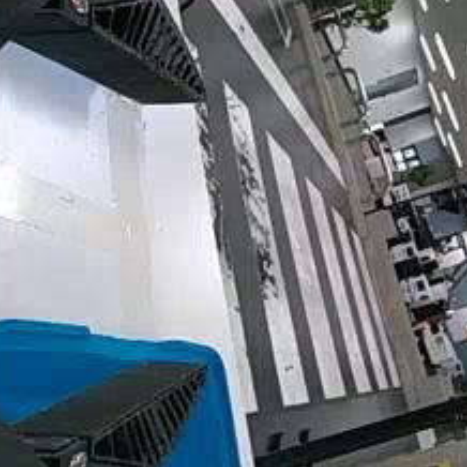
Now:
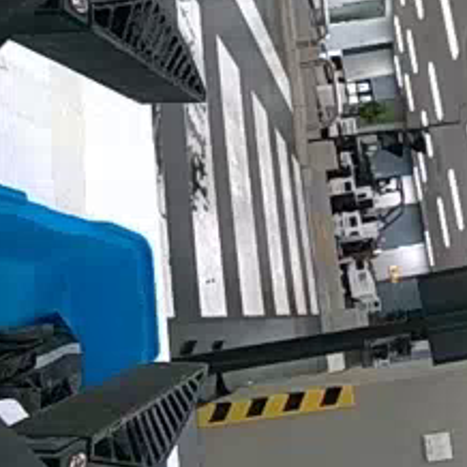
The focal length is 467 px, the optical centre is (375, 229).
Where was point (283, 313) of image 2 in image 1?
[365, 391]
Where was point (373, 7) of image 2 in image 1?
[406, 78]
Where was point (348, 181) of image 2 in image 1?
[409, 246]
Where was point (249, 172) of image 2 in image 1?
[313, 254]
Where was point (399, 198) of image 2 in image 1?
[463, 254]
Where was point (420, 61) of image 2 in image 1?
[461, 118]
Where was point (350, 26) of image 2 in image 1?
[387, 100]
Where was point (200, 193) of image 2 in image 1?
[269, 282]
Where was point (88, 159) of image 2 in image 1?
[155, 274]
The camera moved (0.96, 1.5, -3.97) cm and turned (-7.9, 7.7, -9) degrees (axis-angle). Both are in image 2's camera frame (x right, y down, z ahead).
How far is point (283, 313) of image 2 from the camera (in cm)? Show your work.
Same point in image 1: (365, 391)
Lens distortion: small
Corrected for the turn = (365, 391) rotated by (7.9, -7.7, 9) degrees = (283, 315)
Shift in y = 315 - 313 = 2 px, too small to triangulate
Estimated depth ≈ 450.7 cm
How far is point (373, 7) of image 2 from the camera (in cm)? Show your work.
Same point in image 1: (406, 78)
Lens distortion: small
Corrected for the turn = (406, 78) rotated by (7.9, -7.7, 9) degrees = (373, 6)
Shift in y = 6 - 7 = -1 px, too small to triangulate
Estimated depth ≈ 820.9 cm
